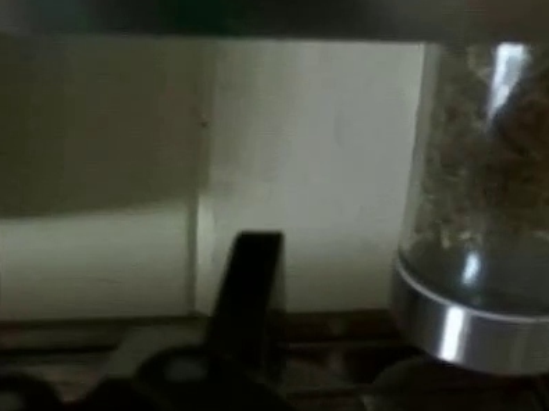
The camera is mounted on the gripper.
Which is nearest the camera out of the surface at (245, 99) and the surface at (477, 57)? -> The surface at (477, 57).
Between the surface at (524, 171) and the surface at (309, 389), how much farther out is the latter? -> Approximately 0.063 m.
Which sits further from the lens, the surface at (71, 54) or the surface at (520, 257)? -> The surface at (71, 54).
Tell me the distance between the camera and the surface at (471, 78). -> Approximately 0.187 m.
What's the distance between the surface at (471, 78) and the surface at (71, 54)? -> Approximately 0.093 m.
